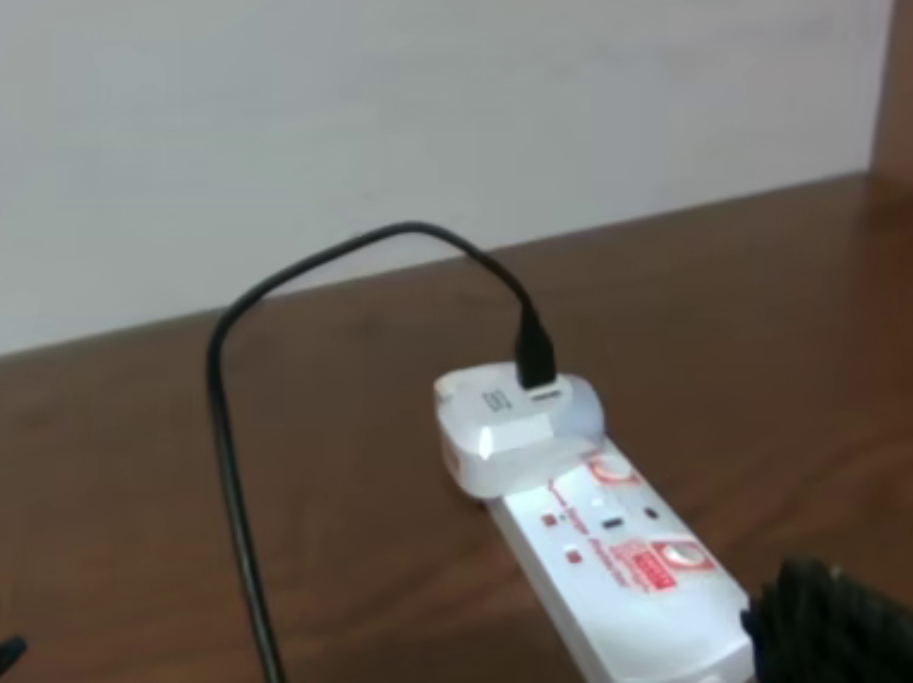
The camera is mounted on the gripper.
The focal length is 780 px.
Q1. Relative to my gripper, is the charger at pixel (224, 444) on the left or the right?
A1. With the gripper as reference, the charger at pixel (224, 444) sits to the left.

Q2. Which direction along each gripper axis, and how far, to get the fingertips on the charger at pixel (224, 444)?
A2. Using the gripper's own axes, the move from the fingertips to the charger at pixel (224, 444) is 7.7 cm to the left, 15.8 cm down and 31.2 cm forward.

